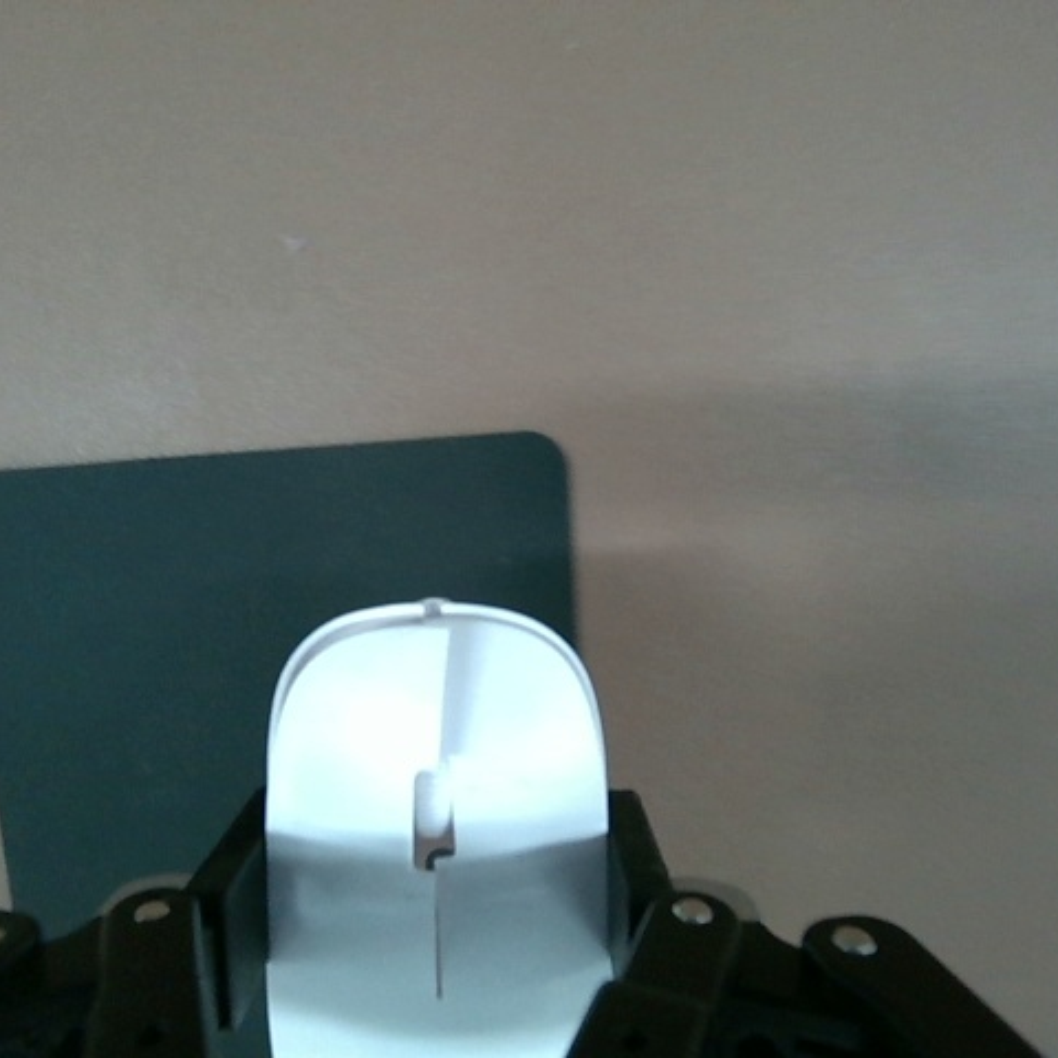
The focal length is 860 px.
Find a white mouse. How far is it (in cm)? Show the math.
Location: (439, 799)
Edges: (267, 828), (605, 828)
Apparent size = 605 − 267 = 338 px
Actual size ≈ 5.3 cm
Distance from the camera = focal length × actual size / apparent size = 860 × 5.3 / 338 = 13.5 cm
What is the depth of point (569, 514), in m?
0.224
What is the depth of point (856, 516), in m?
0.223
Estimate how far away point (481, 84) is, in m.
0.212
